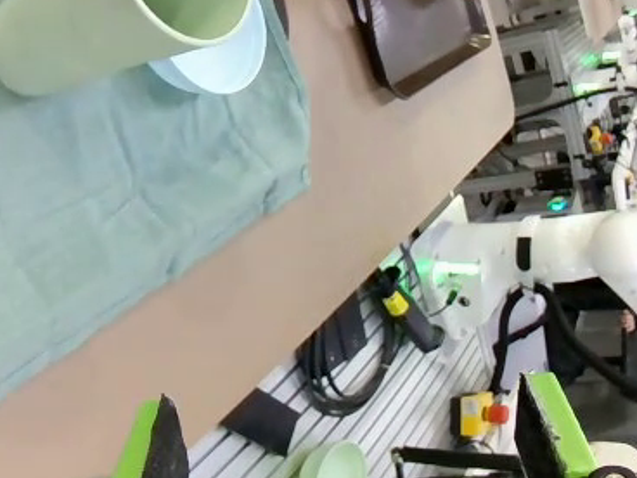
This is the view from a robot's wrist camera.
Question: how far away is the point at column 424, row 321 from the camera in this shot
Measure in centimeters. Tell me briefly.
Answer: Around 100.2 centimeters.

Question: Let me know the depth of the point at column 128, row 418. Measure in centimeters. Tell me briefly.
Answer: The camera is 41.6 centimeters from the point at column 128, row 418.

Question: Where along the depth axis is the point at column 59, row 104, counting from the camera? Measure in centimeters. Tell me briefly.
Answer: Close to 37.8 centimeters.

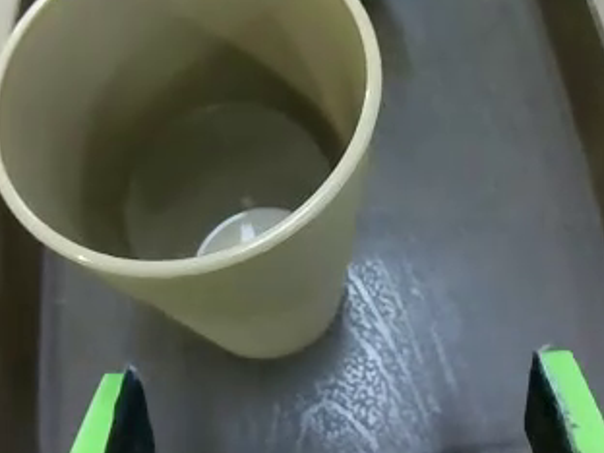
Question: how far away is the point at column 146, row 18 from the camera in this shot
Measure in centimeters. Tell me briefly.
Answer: Around 19.6 centimeters.

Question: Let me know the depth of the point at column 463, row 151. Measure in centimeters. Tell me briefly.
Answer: The camera is 32.1 centimeters from the point at column 463, row 151.

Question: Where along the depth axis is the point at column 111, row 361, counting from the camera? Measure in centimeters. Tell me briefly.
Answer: Close to 29.3 centimeters.

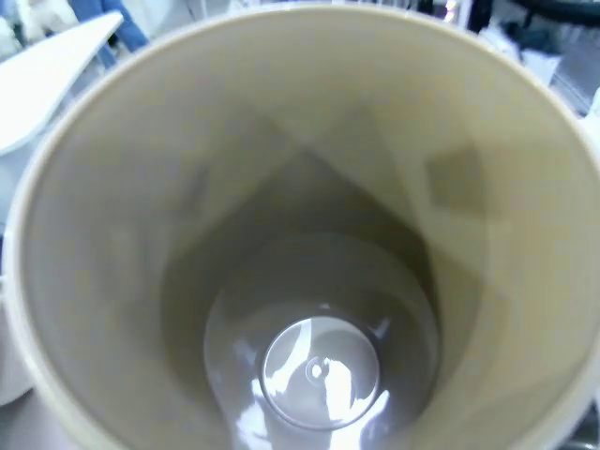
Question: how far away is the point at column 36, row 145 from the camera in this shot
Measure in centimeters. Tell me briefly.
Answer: Around 43.3 centimeters.

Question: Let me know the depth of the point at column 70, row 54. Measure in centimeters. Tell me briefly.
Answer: The camera is 64.9 centimeters from the point at column 70, row 54.

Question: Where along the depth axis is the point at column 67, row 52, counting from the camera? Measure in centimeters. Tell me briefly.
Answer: Close to 67.5 centimeters.

